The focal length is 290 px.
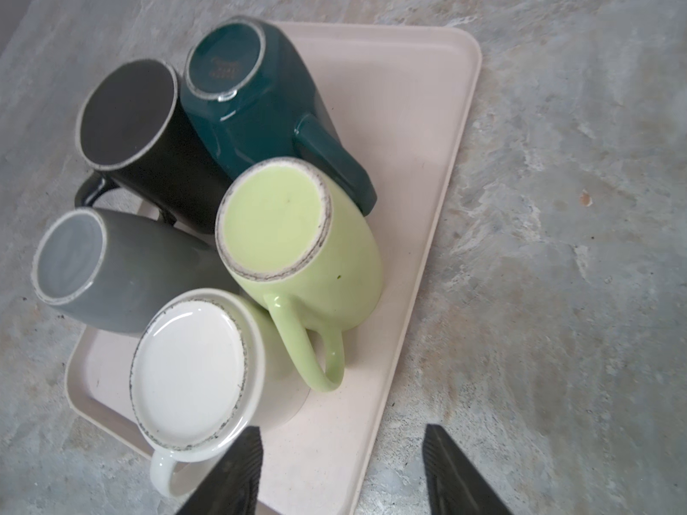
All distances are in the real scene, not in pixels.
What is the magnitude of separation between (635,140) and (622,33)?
9.1 cm

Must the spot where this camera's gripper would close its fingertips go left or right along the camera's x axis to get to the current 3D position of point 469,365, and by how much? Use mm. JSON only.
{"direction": "right", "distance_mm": 86}

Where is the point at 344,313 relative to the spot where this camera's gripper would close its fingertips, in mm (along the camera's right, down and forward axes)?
(0, -23, 81)

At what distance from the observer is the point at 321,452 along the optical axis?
0.648 feet

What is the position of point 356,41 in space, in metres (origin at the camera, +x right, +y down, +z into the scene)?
(0.012, -0.202, 0.302)

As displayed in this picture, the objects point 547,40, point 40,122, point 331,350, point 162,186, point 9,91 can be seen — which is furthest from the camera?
point 9,91

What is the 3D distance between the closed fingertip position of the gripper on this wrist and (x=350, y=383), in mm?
118

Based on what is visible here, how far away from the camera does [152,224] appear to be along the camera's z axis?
193mm

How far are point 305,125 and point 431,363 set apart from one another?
0.552 ft

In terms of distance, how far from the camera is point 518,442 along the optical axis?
0.176m

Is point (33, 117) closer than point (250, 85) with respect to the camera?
No

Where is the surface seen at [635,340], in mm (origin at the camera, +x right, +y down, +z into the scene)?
(182, 48, 178)

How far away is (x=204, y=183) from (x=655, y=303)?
0.312m

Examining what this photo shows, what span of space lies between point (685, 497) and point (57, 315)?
20.04 inches

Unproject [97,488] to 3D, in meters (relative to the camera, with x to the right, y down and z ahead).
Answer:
(-0.207, 0.181, 0.231)

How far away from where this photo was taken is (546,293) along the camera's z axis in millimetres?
197

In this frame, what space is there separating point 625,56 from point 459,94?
0.121 meters

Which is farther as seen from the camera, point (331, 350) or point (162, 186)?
point (162, 186)

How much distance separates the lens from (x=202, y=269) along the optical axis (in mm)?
213

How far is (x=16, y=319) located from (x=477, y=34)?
21.13 inches

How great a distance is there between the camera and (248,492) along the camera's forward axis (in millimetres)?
78

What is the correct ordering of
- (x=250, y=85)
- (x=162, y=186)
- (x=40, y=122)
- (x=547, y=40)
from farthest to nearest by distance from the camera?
(x=40, y=122) → (x=547, y=40) → (x=162, y=186) → (x=250, y=85)

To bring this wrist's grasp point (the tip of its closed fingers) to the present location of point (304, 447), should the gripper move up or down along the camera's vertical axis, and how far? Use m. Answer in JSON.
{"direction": "down", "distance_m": 0.072}

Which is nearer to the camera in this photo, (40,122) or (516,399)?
(516,399)

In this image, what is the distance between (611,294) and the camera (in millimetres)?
188

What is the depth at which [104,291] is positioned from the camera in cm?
15.8

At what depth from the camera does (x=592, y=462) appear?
6.50 inches
